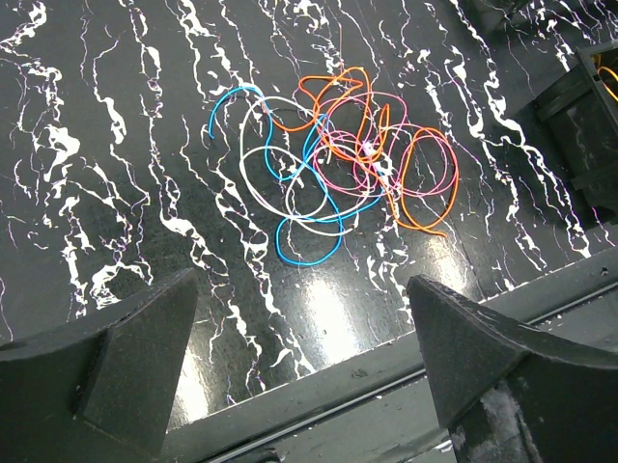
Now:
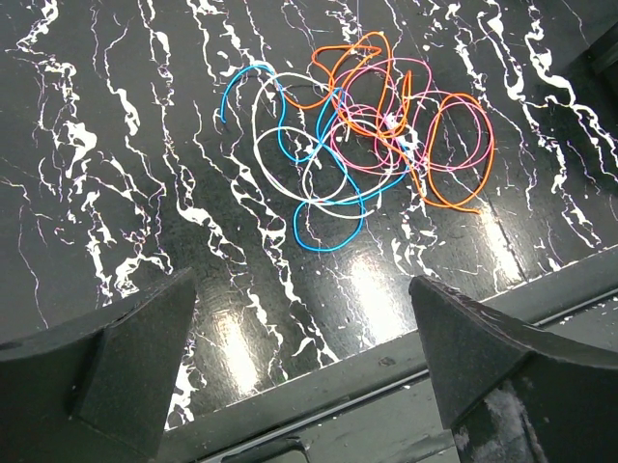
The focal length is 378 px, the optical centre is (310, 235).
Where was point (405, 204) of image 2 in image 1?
[379, 224]
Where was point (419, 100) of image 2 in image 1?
[394, 131]
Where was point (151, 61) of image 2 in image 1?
[141, 74]
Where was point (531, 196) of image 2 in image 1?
[489, 222]
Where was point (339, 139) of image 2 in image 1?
[321, 161]
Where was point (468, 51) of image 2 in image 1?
[437, 92]
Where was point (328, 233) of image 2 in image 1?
[308, 249]
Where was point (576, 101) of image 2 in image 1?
[526, 143]
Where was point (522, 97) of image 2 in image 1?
[482, 136]
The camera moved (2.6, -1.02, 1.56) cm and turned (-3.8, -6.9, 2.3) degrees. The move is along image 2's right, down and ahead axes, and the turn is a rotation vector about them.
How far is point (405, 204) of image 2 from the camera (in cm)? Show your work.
Match in image 1: (379, 224)
Lens distortion: small
With the camera's turn undone = (379, 224) rotated by (3.8, 6.9, -2.3) degrees = (427, 194)
Disparity in x = 427 - 405 = 22 px
Pixels from centre = 427 - 310 = 117 px
Depth = (focal length · move right - pixels from centre · move ahead) / disparity = (378 · 2.6 - 117 · 1.56) / 22 = (982.8 - 182.52) / 22 = 800.28 / 22 = 36.4 cm
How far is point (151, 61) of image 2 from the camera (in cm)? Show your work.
Match in image 1: (141, 74)
Lens distortion: small
With the camera's turn undone = (141, 74) rotated by (3.8, 6.9, -2.3) degrees = (182, 58)
Disparity in x = 182 - 151 = 31 px
Pixels from centre = 182 - 310 = -128 px
Depth = (focal length · move right - pixels from centre · move ahead) / disparity = (378 · 2.6 - (-128) · 1.56) / 31 = (982.8 - (-199.68)) / 31 = 1182.48 / 31 = 38.1 cm
